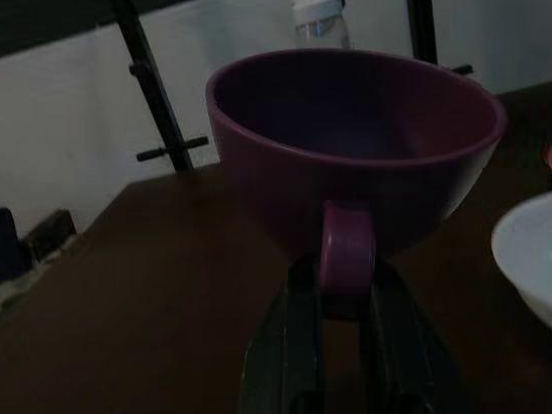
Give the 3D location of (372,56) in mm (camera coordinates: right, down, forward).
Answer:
(39, -62, 167)

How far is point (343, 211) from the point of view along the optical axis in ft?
0.31

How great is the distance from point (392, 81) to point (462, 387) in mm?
129

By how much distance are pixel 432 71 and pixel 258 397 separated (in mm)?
137

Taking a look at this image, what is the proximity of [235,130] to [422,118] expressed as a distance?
0.09m

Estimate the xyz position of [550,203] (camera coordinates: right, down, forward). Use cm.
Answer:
(18.9, -0.2, 27.6)

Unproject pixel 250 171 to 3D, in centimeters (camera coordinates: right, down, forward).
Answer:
(-0.6, -0.9, 10.4)

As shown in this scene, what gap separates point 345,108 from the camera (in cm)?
17.5

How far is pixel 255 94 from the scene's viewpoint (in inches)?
6.22

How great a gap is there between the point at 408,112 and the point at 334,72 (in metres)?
0.04

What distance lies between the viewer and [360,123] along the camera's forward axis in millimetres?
176

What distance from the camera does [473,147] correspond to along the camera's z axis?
0.318 feet

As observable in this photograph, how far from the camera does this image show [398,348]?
0.07 m

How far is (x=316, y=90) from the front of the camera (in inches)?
6.73

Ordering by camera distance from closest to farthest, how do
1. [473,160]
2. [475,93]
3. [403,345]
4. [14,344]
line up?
1. [403,345]
2. [473,160]
3. [475,93]
4. [14,344]

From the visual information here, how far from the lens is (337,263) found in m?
0.09

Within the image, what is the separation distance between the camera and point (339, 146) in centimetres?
18.1

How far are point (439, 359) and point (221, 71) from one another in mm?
111

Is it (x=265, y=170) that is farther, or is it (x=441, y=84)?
(x=441, y=84)

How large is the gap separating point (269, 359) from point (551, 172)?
0.40 metres

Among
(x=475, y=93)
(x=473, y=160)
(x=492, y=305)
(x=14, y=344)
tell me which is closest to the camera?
(x=473, y=160)

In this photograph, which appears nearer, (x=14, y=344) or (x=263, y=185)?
(x=263, y=185)

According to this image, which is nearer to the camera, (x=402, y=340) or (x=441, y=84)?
(x=402, y=340)
